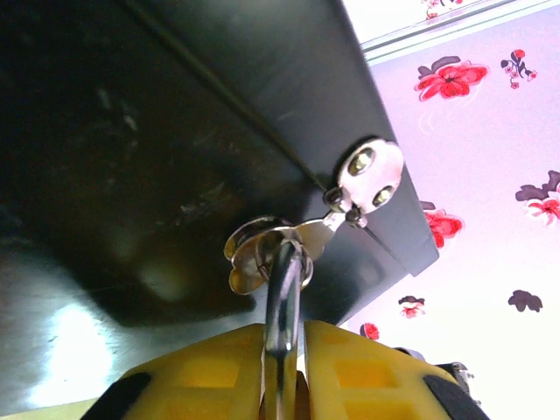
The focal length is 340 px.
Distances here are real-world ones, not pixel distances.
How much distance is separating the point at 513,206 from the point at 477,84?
0.227 meters

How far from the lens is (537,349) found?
506 millimetres

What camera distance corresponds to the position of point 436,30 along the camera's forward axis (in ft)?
2.076

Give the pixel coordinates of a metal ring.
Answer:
(259,254)

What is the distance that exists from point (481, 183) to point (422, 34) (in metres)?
0.302

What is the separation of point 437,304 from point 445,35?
1.599 feet

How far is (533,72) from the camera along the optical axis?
570 mm

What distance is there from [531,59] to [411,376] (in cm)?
70.9

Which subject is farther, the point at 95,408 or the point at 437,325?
the point at 437,325

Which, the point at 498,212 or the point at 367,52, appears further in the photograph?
the point at 367,52

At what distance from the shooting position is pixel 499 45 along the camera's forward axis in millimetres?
600

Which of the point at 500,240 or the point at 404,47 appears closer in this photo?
the point at 500,240

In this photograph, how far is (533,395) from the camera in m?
0.499

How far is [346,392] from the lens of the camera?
5.8 centimetres

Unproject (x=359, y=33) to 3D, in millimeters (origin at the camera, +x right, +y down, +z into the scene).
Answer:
(152, -339, 658)

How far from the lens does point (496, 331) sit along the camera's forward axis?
0.531 meters

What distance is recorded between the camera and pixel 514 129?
1.868ft

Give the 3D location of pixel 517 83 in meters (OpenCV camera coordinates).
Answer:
(0.404, -0.214, 0.578)
